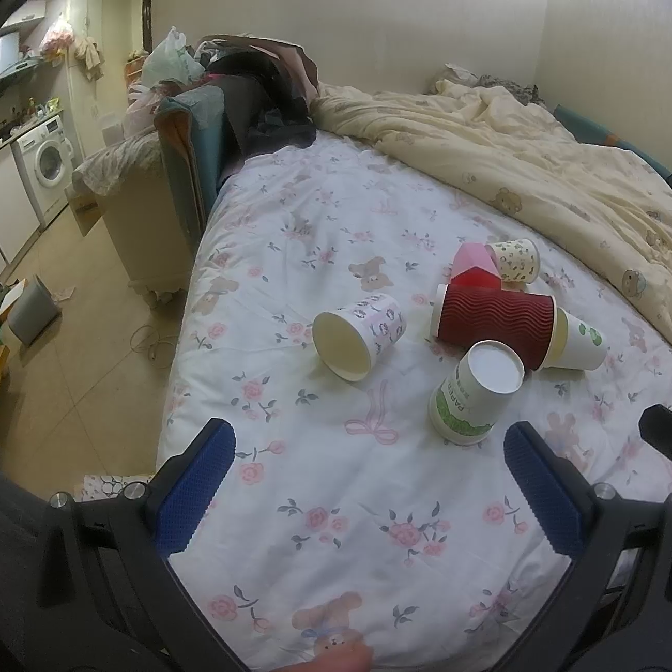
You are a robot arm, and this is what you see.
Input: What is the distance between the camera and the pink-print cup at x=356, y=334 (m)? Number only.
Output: 0.261
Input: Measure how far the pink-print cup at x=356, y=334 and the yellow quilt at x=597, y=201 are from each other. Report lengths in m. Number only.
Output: 0.705
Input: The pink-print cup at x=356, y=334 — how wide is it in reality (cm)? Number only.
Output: 5.9
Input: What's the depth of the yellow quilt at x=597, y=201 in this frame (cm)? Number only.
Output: 56.6
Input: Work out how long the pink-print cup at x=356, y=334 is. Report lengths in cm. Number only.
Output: 8.9
